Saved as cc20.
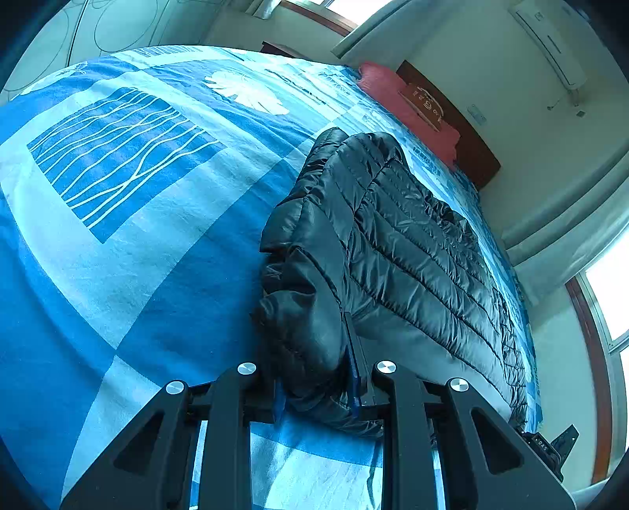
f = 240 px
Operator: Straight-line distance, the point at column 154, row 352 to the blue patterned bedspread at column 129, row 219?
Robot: about 8.1 centimetres
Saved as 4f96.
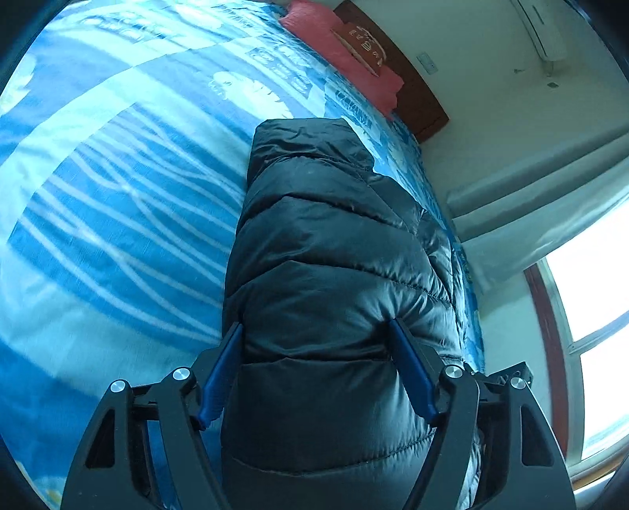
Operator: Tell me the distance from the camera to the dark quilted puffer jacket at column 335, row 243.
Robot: about 11.8 centimetres
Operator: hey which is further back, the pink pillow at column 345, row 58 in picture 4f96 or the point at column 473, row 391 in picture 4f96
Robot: the pink pillow at column 345, row 58 in picture 4f96
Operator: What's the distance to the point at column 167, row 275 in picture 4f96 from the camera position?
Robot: about 11.1 centimetres
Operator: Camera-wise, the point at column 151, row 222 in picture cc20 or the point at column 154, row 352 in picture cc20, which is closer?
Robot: the point at column 154, row 352 in picture cc20
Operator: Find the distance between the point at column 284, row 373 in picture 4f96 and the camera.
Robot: about 8.9 centimetres
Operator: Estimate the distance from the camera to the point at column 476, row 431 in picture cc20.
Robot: about 4.2 centimetres
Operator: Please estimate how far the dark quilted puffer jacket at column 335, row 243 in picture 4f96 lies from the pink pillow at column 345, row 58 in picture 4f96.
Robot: about 119.8 centimetres
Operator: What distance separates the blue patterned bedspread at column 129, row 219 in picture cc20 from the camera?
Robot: about 11.3 centimetres
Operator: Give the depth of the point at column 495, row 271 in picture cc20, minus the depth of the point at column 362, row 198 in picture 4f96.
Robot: 53.6 centimetres
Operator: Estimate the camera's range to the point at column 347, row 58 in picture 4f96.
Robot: about 82.9 centimetres
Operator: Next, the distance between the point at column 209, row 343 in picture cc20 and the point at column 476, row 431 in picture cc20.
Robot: about 12.2 centimetres
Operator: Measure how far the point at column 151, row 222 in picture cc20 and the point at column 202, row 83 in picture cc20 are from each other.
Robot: about 23.9 centimetres
